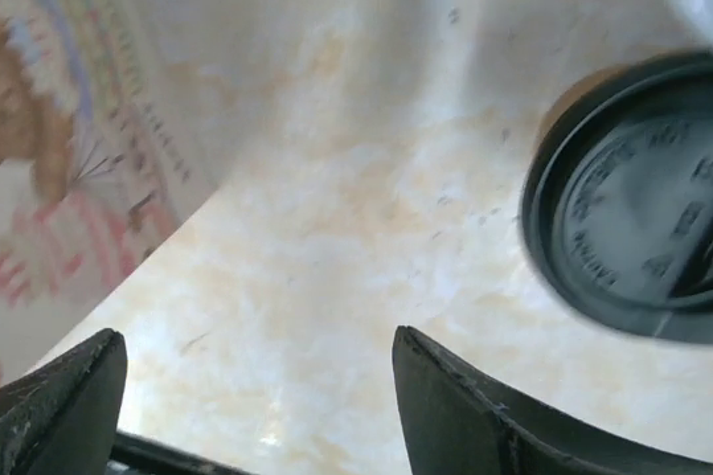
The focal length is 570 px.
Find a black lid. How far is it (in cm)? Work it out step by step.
Location: (680, 191)
Endpoints: (677, 56), (677, 340)
Span in pixels = 340 − 56 = 284 px
Actual span ≈ 8.3 cm
Depth = focal length × actual span / span in pixels = 570 × 8.3 / 284 = 16.7 cm
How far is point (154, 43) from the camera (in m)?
0.285
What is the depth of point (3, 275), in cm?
17.4
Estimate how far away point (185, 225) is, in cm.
32.5
